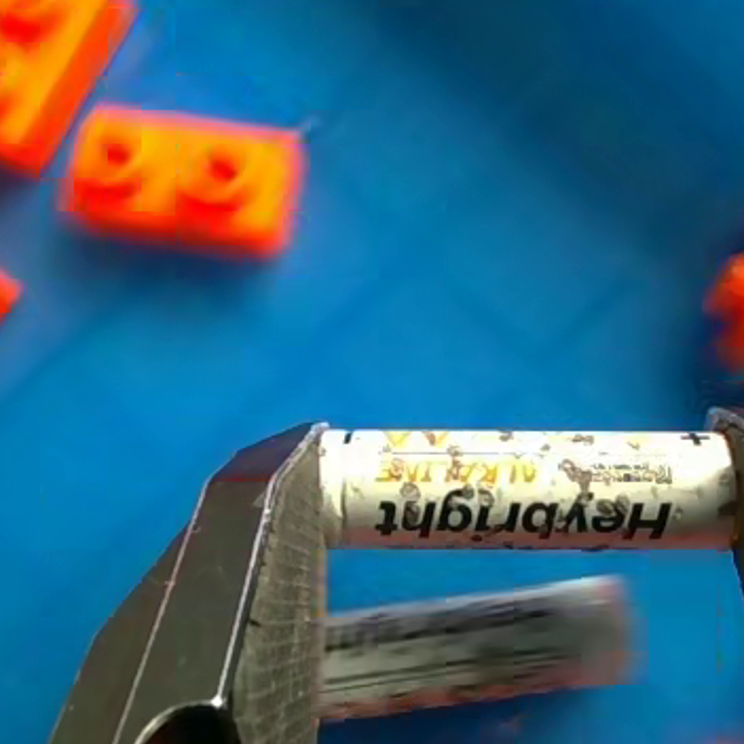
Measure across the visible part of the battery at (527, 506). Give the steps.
Actual size ≈ 1.4 cm
Endpoints: (527, 433), (527, 549)
Size in the image = 549 − 433 = 116 px
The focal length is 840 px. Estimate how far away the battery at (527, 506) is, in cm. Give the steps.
Distance from the camera = focal length × actual size ÷ size in the image = 840 × 1.4 ÷ 116 = 10.1 cm
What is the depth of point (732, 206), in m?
0.135
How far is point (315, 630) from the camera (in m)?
0.090
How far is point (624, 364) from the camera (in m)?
0.130
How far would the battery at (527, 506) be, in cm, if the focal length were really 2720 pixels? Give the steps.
Distance from the camera = focal length × actual size ÷ size in the image = 2720 × 1.4 ÷ 116 = 32.8 cm
